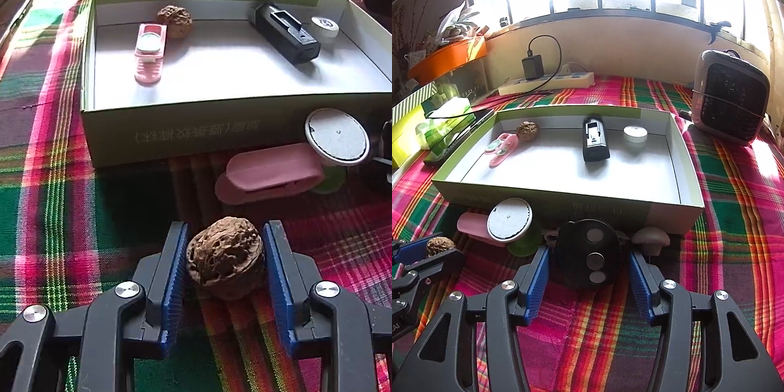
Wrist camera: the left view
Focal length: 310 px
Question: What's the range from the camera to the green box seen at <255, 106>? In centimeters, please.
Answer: Estimated at 13.7 cm.

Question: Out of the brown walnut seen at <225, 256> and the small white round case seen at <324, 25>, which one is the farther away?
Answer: The small white round case is the more distant one.

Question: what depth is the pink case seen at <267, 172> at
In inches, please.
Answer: Roughly 5.1 in from the viewpoint.

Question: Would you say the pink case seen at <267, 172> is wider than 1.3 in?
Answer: No

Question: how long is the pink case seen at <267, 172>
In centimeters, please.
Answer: Estimated 4.8 cm.

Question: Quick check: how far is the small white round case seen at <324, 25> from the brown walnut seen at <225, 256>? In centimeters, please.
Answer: That's roughly 22.2 cm.

